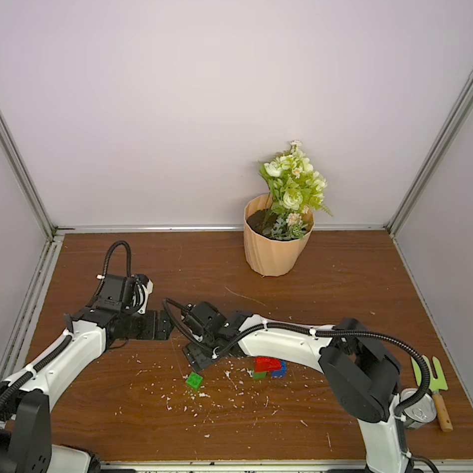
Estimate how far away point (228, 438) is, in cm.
81.6
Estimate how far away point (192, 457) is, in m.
0.790
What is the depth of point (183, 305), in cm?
83.8
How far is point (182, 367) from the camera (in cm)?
92.4
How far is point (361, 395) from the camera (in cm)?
49.4
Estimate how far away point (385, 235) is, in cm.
125.1
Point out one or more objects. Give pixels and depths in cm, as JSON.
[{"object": "beige ribbed flower pot", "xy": [267, 256], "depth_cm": 100.3}]
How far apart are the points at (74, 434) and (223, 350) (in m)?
0.432
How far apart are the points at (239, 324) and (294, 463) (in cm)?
36.9
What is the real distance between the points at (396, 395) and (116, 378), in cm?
63.2
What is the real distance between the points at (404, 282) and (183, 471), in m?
0.849
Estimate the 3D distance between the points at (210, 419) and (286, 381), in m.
0.209
